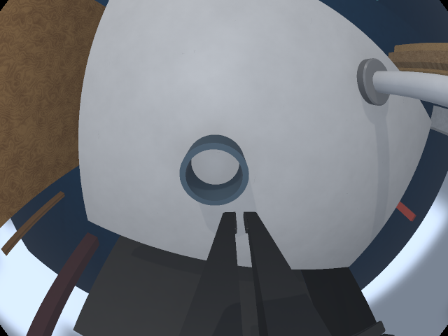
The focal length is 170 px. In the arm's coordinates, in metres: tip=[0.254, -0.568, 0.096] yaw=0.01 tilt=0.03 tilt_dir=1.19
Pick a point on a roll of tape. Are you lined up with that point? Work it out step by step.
Roll of tape: pixel (212, 190)
Spot straight below the gripper: (229, 145)
Offset right in the picture ≈ -0.027 m
Offset up in the picture ≈ -0.068 m
Picture right, in the arm's axes = (cos(yaw), sin(yaw)) = (cos(0.01), sin(0.01)) = (1.000, 0.010)
Picture up, in the arm's axes = (-sin(yaw), cos(yaw)) = (-0.010, 1.000)
Move = offset right × picture right + offset up × picture up = -0.027 × (1.000, 0.010) + (-0.068) × (-0.010, 1.000) = (-0.026, -0.068) m
New position = tip + move = (0.254, -0.568) + (-0.026, -0.068) = (0.228, -0.636) m
Length of the move = √((-0.026)² + (-0.068)²) = 0.073 m
Lined up (within 0.02 m)? 0.073 ≥ 0.02, so no
